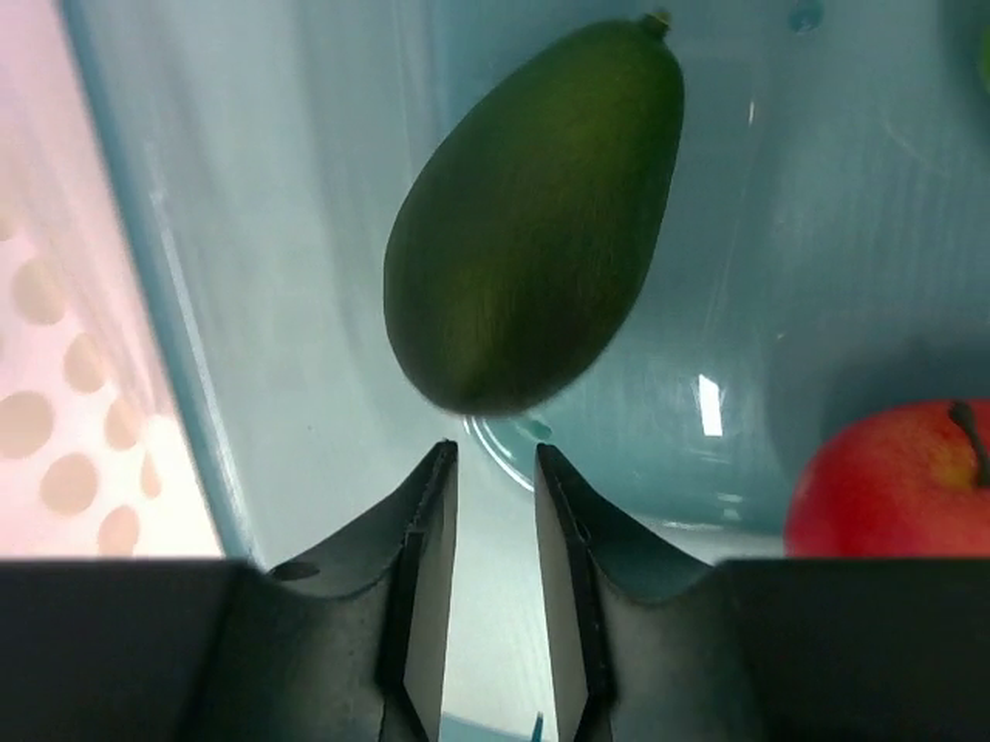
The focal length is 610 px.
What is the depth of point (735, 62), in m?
0.150
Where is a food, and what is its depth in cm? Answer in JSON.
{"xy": [528, 228], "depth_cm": 12.4}
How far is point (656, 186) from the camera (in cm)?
13.4
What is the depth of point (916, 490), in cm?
12.5
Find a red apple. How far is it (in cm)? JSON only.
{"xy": [899, 486], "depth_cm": 12.8}
